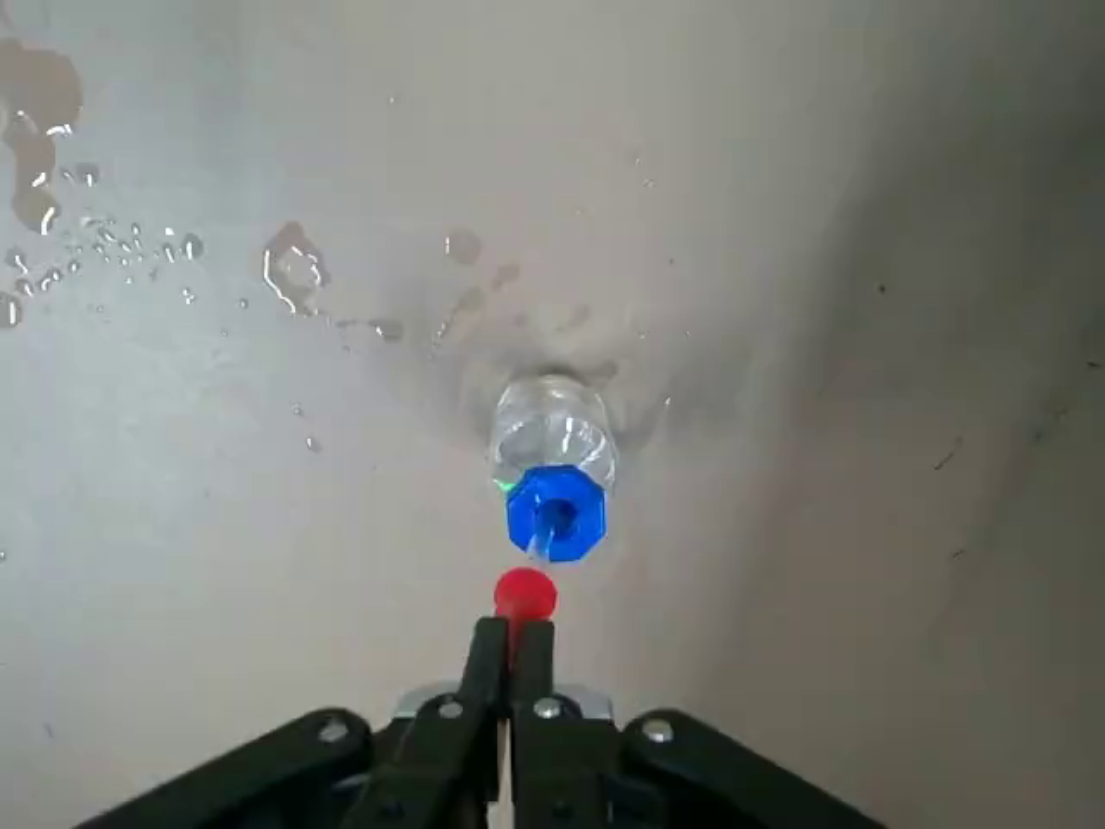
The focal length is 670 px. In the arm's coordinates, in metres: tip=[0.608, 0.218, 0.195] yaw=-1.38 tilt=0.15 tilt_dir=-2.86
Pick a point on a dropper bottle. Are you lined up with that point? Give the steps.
Dropper bottle: at (553, 453)
Spot straight below the gripper: (527, 510)
Error right in the picture ~ 0.009 m
Error up in the picture ~ 0.008 m
Picture right, in the arm's axes = (cos(yaw), sin(yaw)) = (cos(-1.38), sin(-1.38)) = (0.190, -0.982)
Picture up, in the arm's axes = (-sin(yaw), cos(yaw)) = (0.982, 0.190)
Move = error right * picture right + error up * picture up = 0.009 * (0.190, -0.982) + 0.008 * (0.982, 0.190) = (0.010, -0.007) m
New position = tip + move = (0.608, 0.218) + (0.010, -0.007) = (0.618, 0.211) m
Distance to move = sqrt(0.010**2 + (-0.007)**2) = 0.012 m
Lined up (within 0.02 m)? 0.012 < 0.02, so yes
